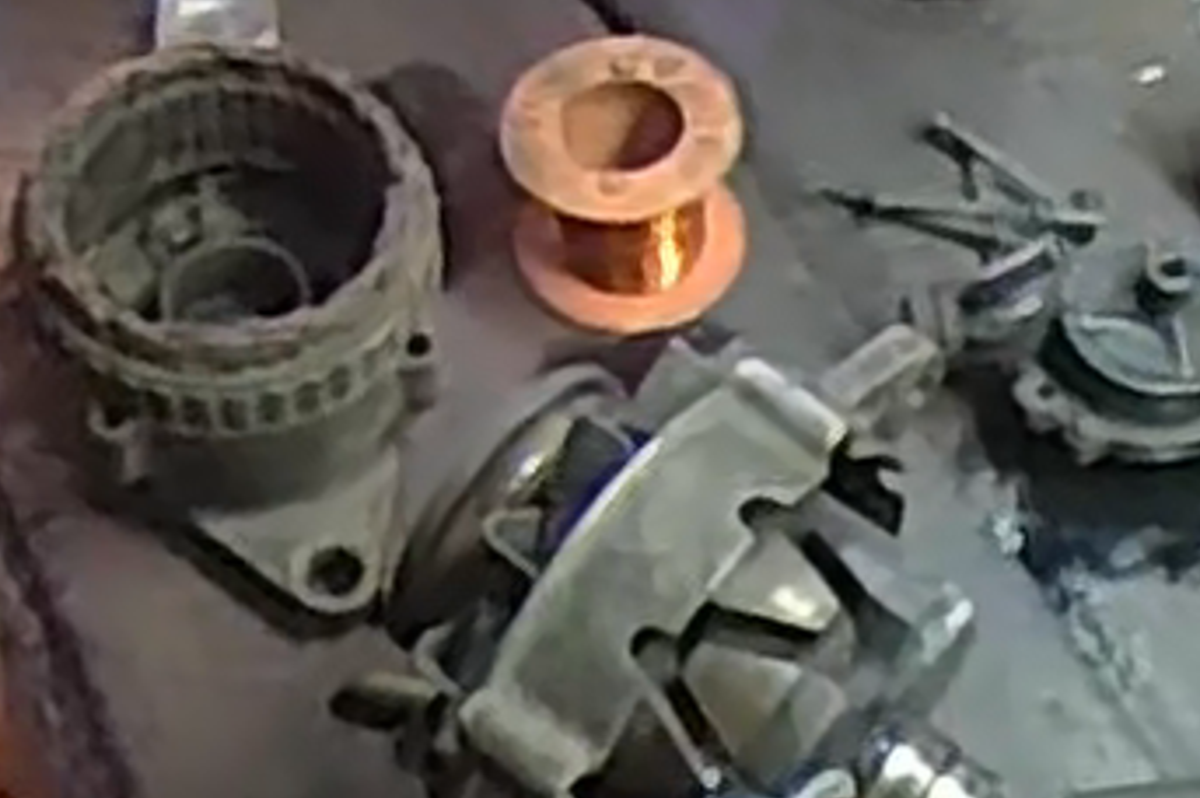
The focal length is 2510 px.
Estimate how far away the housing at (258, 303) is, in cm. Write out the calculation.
Edges: (279, 50), (283, 613)
Actual size ≈ 17.8 cm
Size in the image = √((283 − 279)² + (613 − 50)²) = 563 px
Depth = focal length × actual size ÷ size in the image = 2510 × 17.8 ÷ 563 = 79.4 cm
